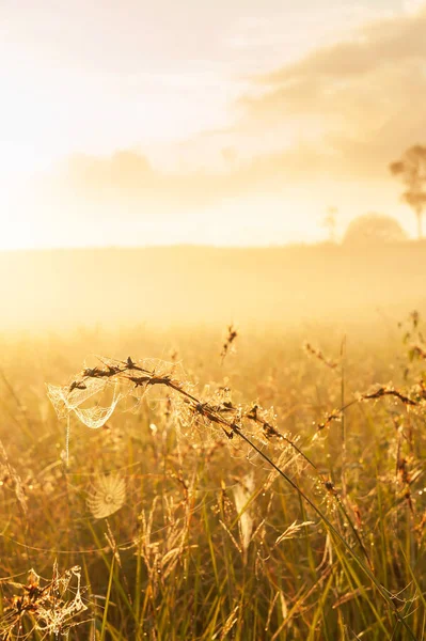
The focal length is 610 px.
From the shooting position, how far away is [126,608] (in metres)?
2.51

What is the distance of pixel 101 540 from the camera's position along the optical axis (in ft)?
9.75

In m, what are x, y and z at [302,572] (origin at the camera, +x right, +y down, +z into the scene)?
(0.39, 1.08, 2.64)

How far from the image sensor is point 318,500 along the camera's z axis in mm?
2852

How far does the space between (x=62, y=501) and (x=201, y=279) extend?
47.2 m

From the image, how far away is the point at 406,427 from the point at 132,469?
150cm

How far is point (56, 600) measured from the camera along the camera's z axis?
1122 mm

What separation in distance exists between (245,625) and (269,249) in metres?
55.9

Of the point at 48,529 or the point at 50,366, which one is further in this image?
the point at 50,366

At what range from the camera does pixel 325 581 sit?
7.85 feet

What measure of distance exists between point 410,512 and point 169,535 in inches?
36.6

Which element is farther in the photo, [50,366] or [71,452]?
[50,366]

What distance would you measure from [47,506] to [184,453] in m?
0.96

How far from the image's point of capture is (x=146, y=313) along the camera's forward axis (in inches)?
1190

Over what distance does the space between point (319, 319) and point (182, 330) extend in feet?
21.2

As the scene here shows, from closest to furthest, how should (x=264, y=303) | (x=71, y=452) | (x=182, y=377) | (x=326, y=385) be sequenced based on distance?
(x=182, y=377) < (x=71, y=452) < (x=326, y=385) < (x=264, y=303)

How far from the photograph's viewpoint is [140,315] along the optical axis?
27781mm

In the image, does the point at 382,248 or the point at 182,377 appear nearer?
the point at 182,377

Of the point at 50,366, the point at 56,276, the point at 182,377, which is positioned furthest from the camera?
the point at 56,276

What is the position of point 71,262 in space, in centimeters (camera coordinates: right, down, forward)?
(-1194, -489, 5162)

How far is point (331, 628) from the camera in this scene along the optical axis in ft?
7.20

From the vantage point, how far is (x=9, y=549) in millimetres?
2674

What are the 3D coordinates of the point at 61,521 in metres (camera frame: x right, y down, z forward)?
(-0.75, 0.99, 3.03)
